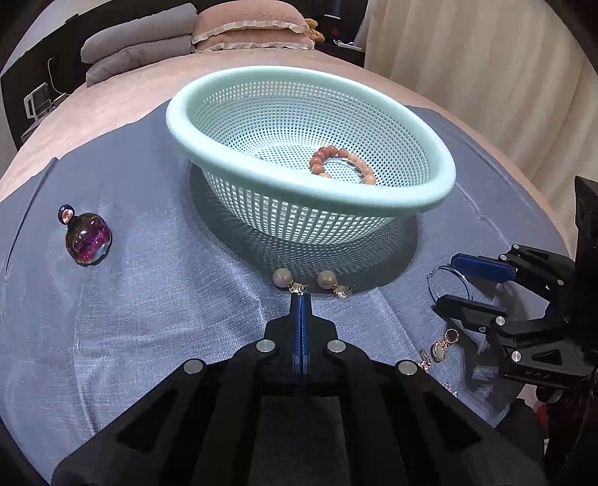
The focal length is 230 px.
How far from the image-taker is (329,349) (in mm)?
78

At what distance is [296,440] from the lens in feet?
0.274

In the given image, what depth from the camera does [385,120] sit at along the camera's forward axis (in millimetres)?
194

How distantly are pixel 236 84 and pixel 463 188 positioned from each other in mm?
299

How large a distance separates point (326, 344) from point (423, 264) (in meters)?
0.123

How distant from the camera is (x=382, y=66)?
115.0 cm

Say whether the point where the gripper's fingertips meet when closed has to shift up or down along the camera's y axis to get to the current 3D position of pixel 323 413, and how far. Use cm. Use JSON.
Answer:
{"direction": "down", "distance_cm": 5.3}

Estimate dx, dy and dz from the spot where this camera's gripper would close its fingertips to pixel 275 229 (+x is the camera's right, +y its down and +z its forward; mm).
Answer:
(-13, -43, 1)

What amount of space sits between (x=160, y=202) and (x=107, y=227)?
0.171ft

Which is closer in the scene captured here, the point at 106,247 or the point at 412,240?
the point at 106,247

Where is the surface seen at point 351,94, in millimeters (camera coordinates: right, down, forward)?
(56, -157, 201)

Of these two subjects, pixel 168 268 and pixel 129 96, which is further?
pixel 129 96

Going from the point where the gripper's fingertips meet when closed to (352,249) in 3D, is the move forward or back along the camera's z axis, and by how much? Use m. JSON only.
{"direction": "forward", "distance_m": 0.030}

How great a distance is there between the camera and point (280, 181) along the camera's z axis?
79 mm

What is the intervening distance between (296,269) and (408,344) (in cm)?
8.6

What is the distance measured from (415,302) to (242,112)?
0.721ft

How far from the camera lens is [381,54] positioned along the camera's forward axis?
109.1 cm

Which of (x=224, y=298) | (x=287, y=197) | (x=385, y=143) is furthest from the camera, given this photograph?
(x=385, y=143)

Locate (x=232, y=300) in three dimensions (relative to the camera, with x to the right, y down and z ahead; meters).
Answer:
(-0.036, 0.032, 0.122)

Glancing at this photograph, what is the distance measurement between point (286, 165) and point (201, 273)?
123mm

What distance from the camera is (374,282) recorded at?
0.479 ft

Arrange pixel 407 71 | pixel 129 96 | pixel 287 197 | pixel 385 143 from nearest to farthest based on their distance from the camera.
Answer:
pixel 287 197
pixel 385 143
pixel 129 96
pixel 407 71

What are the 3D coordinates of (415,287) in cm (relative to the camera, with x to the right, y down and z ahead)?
(8.5, 3.2, 14.9)

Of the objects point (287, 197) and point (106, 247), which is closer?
point (287, 197)

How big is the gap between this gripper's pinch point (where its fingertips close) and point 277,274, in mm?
21

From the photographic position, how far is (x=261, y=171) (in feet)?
0.262

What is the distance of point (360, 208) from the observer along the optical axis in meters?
0.085
